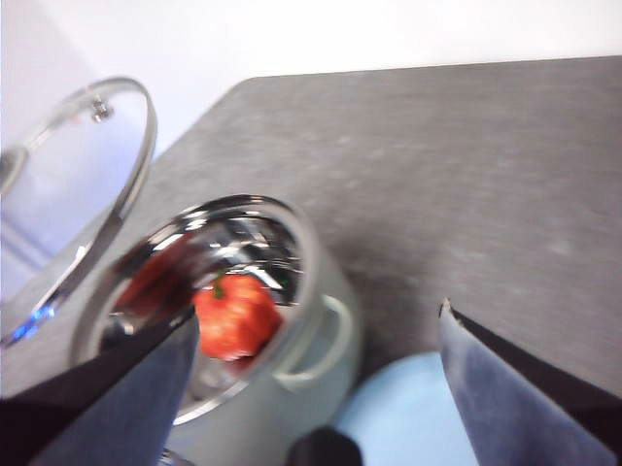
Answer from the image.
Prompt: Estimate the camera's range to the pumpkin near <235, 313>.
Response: 395 mm

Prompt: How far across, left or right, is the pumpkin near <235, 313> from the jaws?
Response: Left: 74 mm

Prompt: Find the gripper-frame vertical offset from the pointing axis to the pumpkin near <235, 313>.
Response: Down: 139 mm

